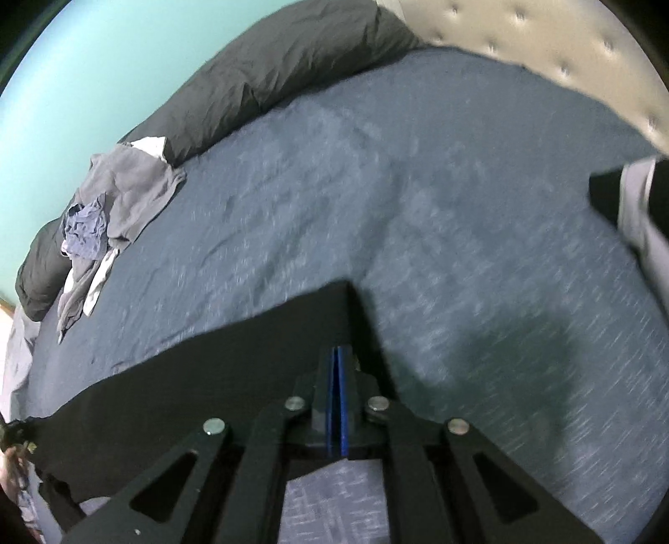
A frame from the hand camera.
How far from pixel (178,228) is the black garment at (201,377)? about 282 mm
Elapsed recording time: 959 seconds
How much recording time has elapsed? 959 seconds
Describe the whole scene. A camera looks over a bed with a blue-grey cover, with a dark gripper at the bottom of the view. A black cloth lies in front of the gripper, and more fabric items sit near the left and right sides. A long dark pillow and a light headboard are at the top, beside a pale turquoise wall.
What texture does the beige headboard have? Padded with button tufting
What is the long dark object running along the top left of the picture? It is a long dark grey pillow or bolster.
